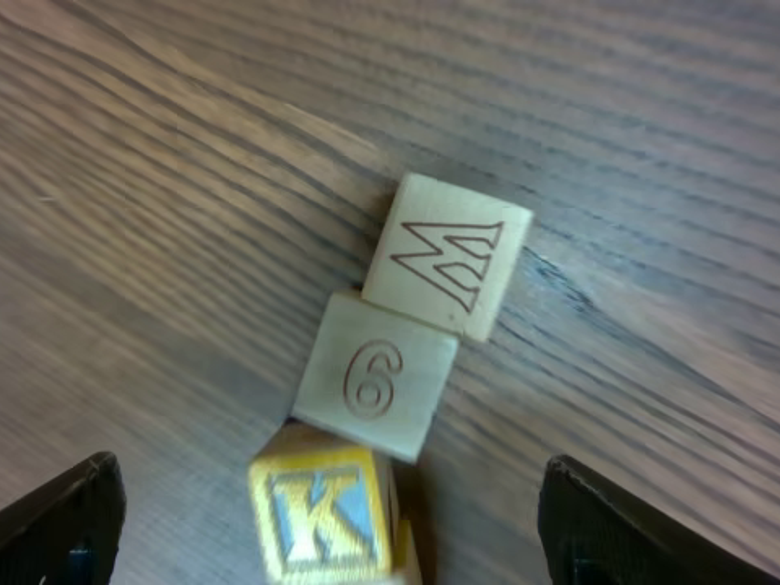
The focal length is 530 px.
(1) Splitting the image with a vertical line between the yellow cube at (320,476) and the pale block at (454,233), is the pale block at (454,233) in the right or left part?
[A] right [B] left
Solution: [A] right
(2) If the yellow cube at (320,476) is dragged toward the pale block at (454,233), which side of the yellow cube at (320,476) trails, left or right?
[A] right [B] left
Solution: [B] left
(3) Reading the image line by line, starting at the top like a page of text, which of the pale block at (454,233) or the yellow cube at (320,476) comes earlier?
[A] the pale block [B] the yellow cube
Solution: [A] the pale block
